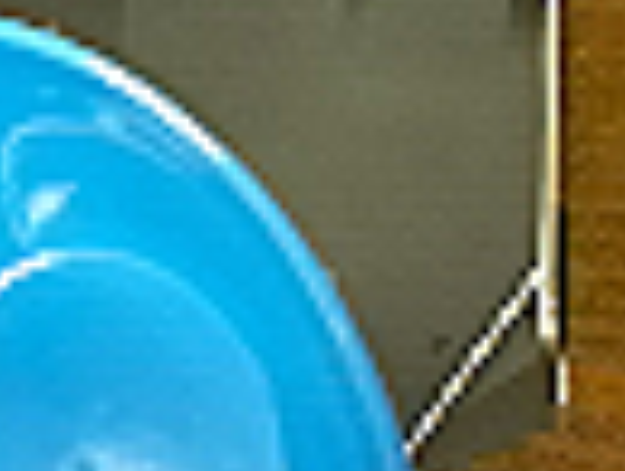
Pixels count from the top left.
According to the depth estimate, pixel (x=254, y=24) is 18 inches from the camera.
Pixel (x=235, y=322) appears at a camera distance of 6 inches.
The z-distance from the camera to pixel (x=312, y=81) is 17 inches.
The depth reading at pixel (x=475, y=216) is 17 inches.
